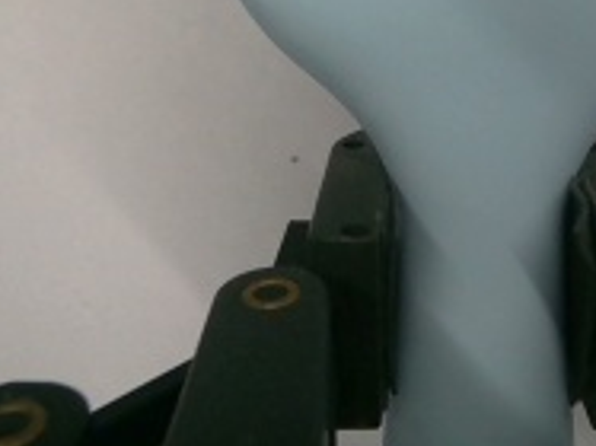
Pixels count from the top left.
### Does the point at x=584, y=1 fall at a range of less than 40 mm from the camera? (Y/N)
N

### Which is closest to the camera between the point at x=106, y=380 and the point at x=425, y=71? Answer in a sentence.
It looks like the point at x=425, y=71 is nearer.

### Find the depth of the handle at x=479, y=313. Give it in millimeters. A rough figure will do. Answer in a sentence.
I'd say 85 mm.

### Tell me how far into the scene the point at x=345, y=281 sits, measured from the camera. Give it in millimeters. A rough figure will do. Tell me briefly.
77 mm, roughly.

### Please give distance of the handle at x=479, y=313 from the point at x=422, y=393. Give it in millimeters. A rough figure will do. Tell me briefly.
Looks like 12 mm.

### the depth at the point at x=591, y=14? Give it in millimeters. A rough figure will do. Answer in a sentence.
It's about 77 mm away.

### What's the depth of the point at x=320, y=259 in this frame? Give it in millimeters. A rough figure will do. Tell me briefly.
77 mm, roughly.

